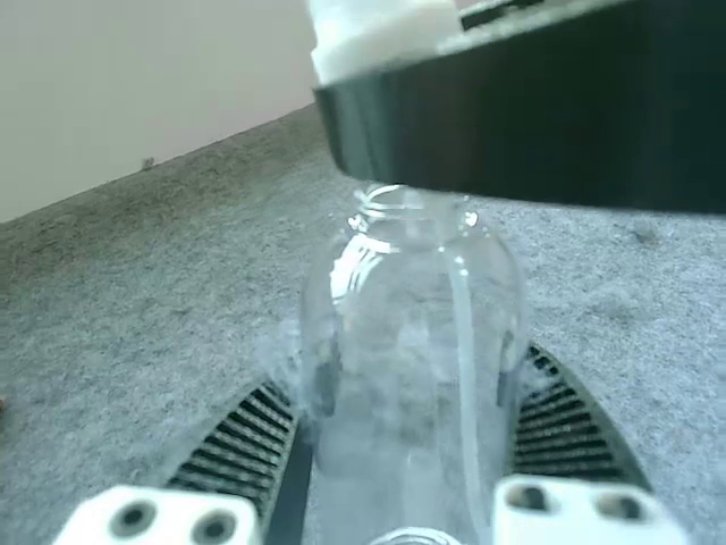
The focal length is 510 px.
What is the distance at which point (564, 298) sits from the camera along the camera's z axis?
303 millimetres

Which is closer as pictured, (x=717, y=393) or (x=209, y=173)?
(x=717, y=393)

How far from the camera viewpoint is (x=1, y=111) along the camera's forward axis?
1.253ft

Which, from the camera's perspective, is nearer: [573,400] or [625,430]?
[573,400]

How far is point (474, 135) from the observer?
0.057 metres

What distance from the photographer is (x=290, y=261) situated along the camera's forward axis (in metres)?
0.347

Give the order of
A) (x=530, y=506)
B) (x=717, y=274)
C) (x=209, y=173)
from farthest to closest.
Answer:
(x=209, y=173), (x=717, y=274), (x=530, y=506)

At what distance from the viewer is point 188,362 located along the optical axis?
11.05 inches

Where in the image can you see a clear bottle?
(408, 353)

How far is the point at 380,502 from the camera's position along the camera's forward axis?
0.345ft

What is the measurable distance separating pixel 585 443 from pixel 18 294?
1.197 ft

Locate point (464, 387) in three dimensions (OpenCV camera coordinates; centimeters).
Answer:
(1.9, 2.2, 9.6)

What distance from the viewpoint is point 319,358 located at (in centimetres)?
10.2

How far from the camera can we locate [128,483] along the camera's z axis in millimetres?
226

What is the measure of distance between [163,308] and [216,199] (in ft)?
0.431

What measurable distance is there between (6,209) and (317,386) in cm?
42.0

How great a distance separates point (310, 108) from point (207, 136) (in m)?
0.121

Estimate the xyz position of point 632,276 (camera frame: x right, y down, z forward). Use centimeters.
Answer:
(16.4, 0.3, 31.4)
